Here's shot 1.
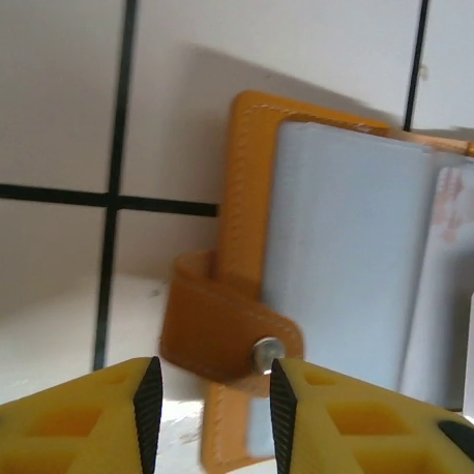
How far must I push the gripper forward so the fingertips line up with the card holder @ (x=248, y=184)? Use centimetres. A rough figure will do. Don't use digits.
Four centimetres
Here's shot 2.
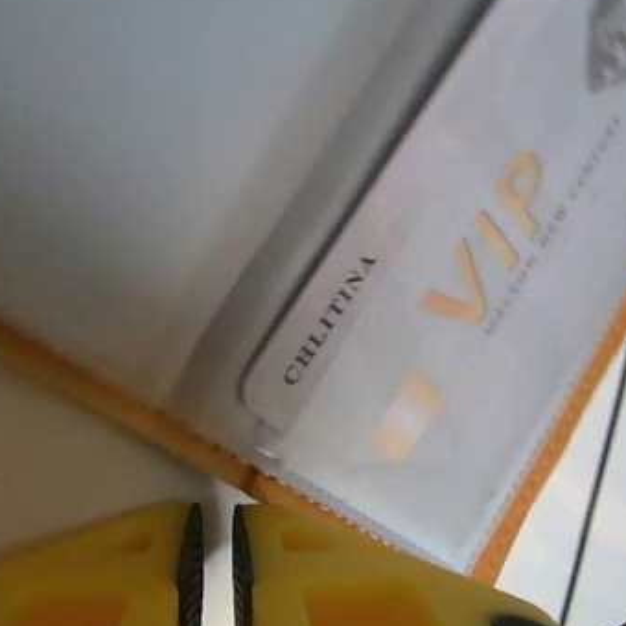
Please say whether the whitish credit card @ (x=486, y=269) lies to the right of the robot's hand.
Yes
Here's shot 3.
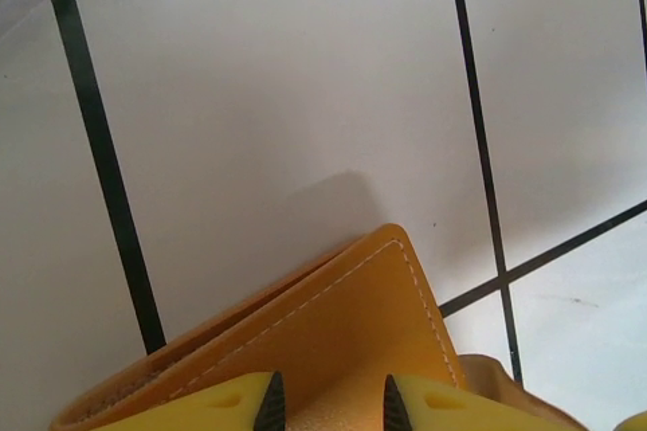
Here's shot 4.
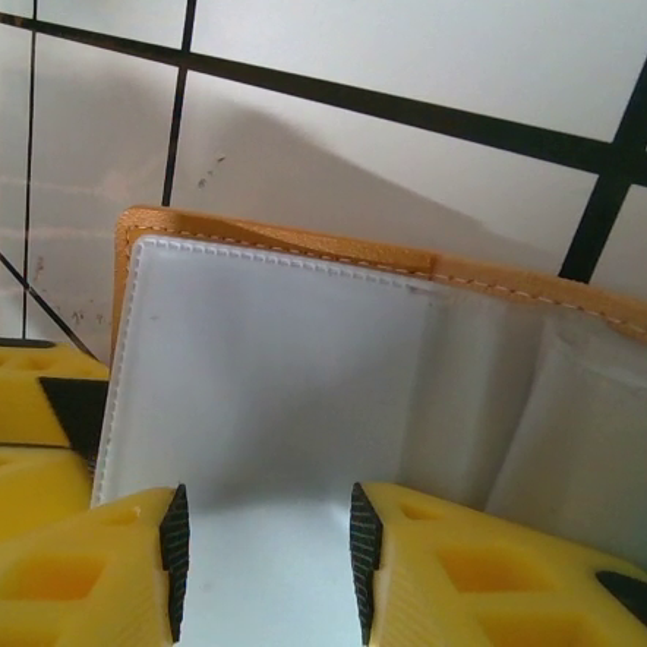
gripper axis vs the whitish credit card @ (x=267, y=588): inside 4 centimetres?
Yes
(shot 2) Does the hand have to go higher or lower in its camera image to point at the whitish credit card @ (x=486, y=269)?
Up
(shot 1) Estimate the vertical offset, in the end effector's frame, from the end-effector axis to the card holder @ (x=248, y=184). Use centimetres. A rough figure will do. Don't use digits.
Three centimetres up
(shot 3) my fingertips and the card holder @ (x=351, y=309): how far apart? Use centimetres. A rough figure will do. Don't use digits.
Two centimetres
